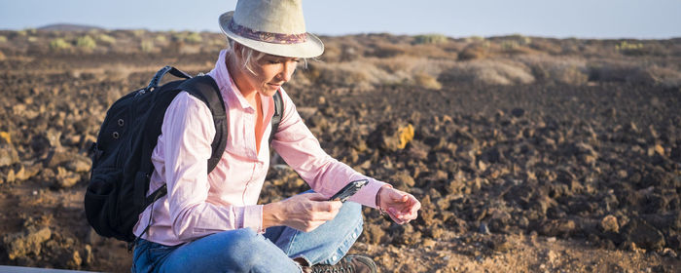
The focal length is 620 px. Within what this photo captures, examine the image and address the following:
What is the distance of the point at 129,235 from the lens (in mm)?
2238

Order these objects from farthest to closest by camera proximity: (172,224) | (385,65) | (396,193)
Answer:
1. (385,65)
2. (396,193)
3. (172,224)

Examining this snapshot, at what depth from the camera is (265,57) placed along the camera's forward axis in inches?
81.1

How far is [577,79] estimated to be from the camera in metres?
15.5

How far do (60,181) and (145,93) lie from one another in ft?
10.5

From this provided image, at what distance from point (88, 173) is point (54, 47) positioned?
20.4m

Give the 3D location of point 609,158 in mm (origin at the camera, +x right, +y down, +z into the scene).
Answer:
(2816, 229, 6496)

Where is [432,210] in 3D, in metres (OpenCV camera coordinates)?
(0.66, 0.53, 4.48)

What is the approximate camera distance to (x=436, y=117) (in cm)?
891

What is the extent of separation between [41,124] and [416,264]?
5758mm

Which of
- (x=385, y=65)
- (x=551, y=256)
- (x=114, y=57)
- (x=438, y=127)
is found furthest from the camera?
(x=114, y=57)

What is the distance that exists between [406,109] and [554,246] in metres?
6.51

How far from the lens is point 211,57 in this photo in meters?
20.8

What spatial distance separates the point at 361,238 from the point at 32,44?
2660cm

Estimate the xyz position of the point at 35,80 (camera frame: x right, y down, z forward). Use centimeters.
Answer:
(-660, -121, 1343)

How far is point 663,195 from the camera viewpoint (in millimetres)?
4988

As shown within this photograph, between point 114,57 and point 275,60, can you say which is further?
point 114,57

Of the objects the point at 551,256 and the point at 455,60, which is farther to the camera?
the point at 455,60

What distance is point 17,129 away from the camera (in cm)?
725

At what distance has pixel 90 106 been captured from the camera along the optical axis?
30.6 feet

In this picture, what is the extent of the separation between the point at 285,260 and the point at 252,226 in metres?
0.16

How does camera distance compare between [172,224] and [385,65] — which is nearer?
[172,224]

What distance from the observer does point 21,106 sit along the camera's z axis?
8859 mm
